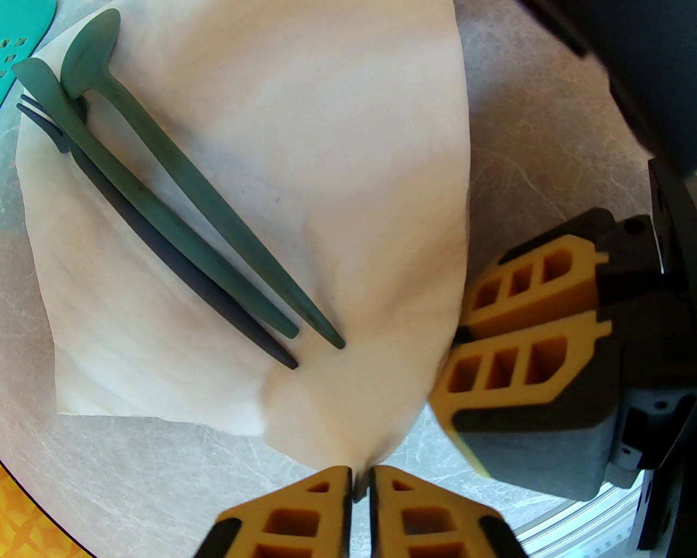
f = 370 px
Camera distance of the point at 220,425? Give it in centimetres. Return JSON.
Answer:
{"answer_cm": 14.5}
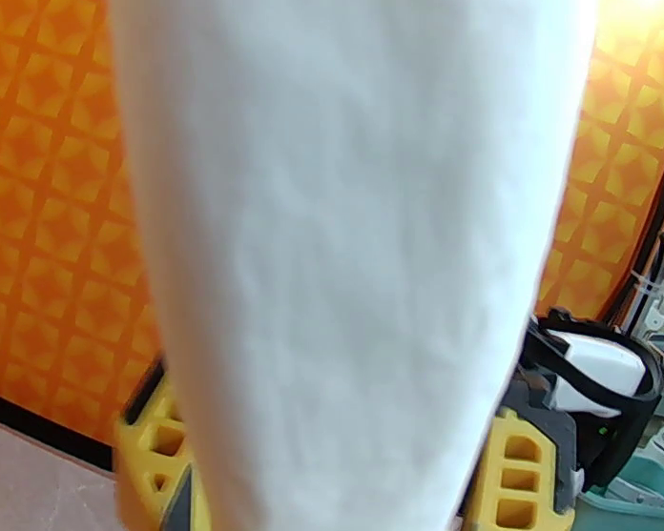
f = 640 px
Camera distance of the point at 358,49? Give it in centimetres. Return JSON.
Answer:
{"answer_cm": 3.7}
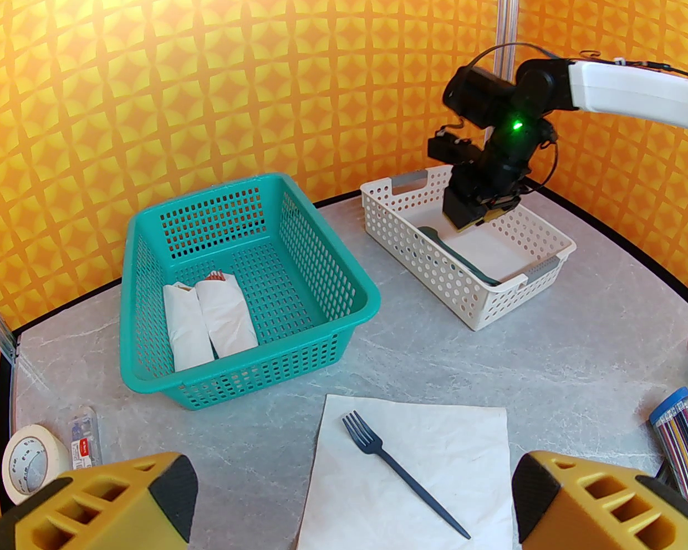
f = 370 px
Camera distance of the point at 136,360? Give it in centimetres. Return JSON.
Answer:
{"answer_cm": 30.9}
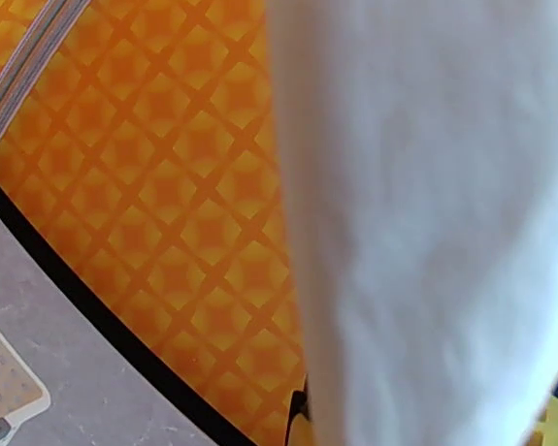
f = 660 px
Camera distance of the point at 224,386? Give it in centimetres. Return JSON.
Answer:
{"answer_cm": 80.2}
